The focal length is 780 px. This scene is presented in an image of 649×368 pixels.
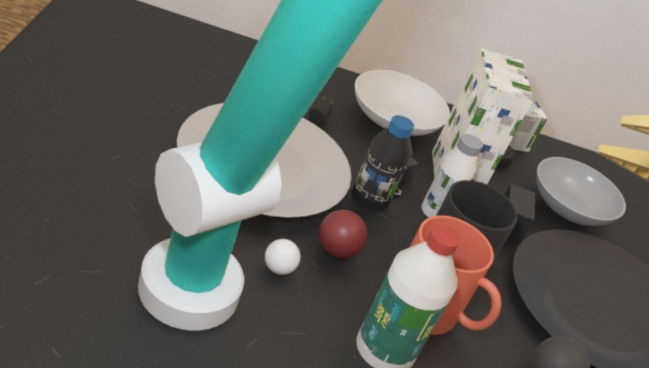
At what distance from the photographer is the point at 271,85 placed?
0.60 m

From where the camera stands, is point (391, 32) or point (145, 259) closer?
point (145, 259)

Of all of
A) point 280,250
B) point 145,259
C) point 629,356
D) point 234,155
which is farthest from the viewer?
point 629,356

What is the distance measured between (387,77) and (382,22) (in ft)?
0.68

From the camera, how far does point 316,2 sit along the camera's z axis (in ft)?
1.76

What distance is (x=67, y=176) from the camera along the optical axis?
0.91 metres

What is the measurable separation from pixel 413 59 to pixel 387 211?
0.50 meters

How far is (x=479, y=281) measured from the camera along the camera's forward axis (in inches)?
33.37

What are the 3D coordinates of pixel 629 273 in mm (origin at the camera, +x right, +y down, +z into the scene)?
(415, 122, 1070)

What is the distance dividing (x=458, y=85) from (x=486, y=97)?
18.98 inches

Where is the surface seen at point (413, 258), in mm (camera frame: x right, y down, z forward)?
(87, 72, 760)

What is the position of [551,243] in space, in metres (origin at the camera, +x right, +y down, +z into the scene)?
(0.308, 0.080, 1.066)

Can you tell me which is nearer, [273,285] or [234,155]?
[234,155]

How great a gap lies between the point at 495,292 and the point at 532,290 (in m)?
0.16

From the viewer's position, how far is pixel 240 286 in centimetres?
81.3

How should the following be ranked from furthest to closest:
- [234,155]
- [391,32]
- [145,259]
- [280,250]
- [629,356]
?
[391,32] > [629,356] > [280,250] > [145,259] > [234,155]

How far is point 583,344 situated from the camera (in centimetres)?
93.3

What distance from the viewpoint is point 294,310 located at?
85.5cm

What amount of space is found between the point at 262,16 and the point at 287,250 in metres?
0.69

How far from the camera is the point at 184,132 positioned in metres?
1.00

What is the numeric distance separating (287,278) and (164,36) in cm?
50.2

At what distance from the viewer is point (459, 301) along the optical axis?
0.86 m
